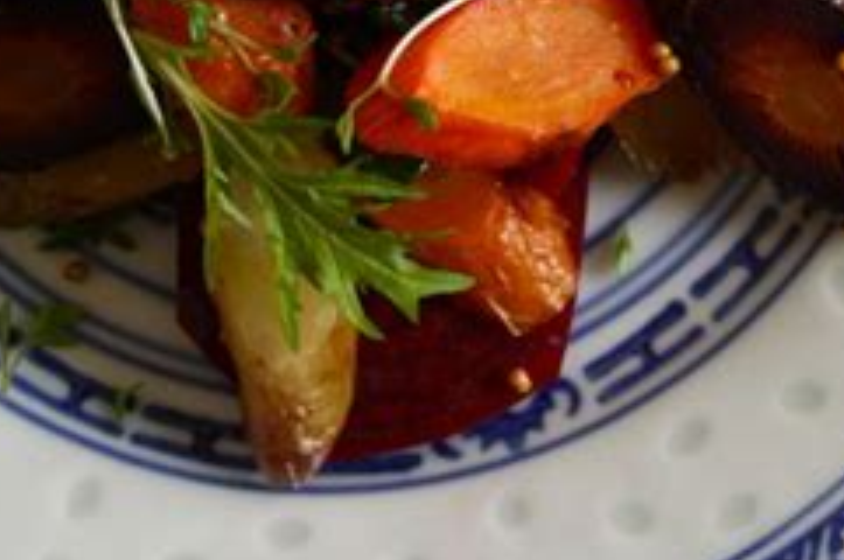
[request] If I drew a straight line from the orange carrot piece at 513,71 to the purple carrot slice at 782,54, how long would it be, in inches? Round it. Leave out the unit.
[reply] 1
[request] Can you tell how far the orange carrot piece at 513,71 is from the camera, in inches? Round it. Leave out the unit.
[reply] 14
[request] the depth at the purple carrot slice at 782,54, in inches? Round it. Leave out the unit.
[reply] 14
